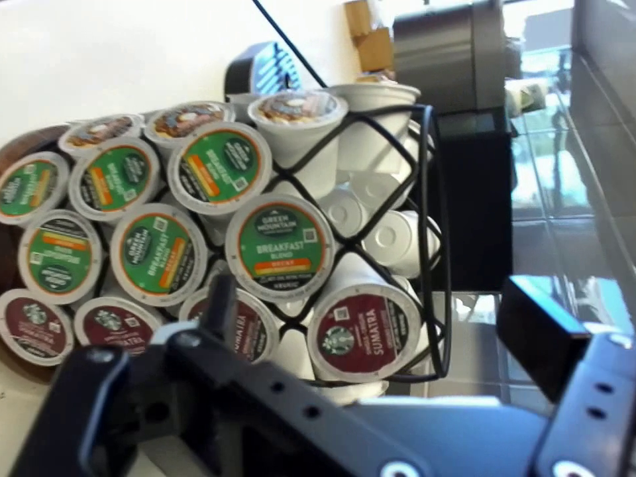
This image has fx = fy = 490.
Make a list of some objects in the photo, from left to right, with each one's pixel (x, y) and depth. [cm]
- white coffee pod: [60, 253]; 25.8 cm
- white coffee pod: [81, 136]; 28.1 cm
- white coffee pod: [116, 175]; 25.4 cm
- white coffee pod: [126, 324]; 25.3 cm
- white coffee pod: [158, 254]; 23.7 cm
- white coffee pod: [169, 128]; 25.8 cm
- white coffee pod: [220, 166]; 23.2 cm
- white coffee pod: [279, 248]; 21.8 cm
- white coffee pod: [291, 122]; 23.0 cm
- white coffee pod: [342, 207]; 24.8 cm
- white coffee pod: [362, 148]; 24.2 cm
- white coffee pod: [363, 328]; 21.5 cm
- wooden block: [374, 49]; 132.7 cm

